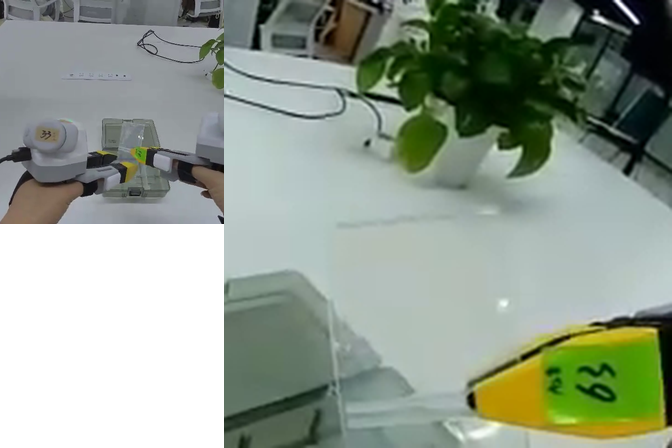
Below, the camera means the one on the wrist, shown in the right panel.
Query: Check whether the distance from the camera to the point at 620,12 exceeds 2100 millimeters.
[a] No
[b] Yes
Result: b
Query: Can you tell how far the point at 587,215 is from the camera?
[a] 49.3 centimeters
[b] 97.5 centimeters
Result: b
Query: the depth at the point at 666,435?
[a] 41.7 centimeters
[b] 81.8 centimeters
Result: a
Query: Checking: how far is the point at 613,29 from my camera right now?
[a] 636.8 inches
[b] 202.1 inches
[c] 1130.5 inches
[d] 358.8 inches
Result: b
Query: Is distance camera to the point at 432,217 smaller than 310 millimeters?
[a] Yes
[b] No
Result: b
